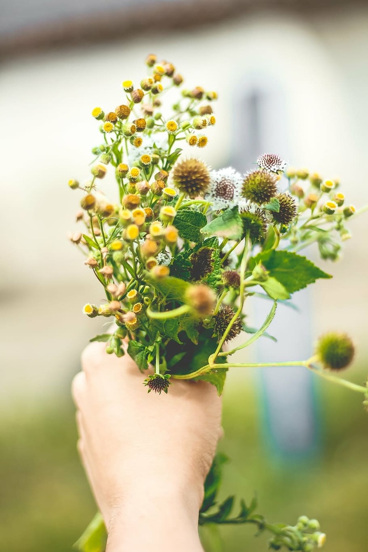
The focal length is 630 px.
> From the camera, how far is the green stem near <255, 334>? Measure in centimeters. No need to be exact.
32 centimeters
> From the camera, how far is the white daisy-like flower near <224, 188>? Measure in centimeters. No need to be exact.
33 centimeters
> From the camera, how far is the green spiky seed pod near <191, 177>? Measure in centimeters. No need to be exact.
32 centimeters
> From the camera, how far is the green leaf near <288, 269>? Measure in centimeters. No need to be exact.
33 centimeters
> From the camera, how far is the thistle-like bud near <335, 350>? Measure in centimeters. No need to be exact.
33 centimeters
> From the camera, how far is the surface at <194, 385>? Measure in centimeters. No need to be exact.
38 centimeters
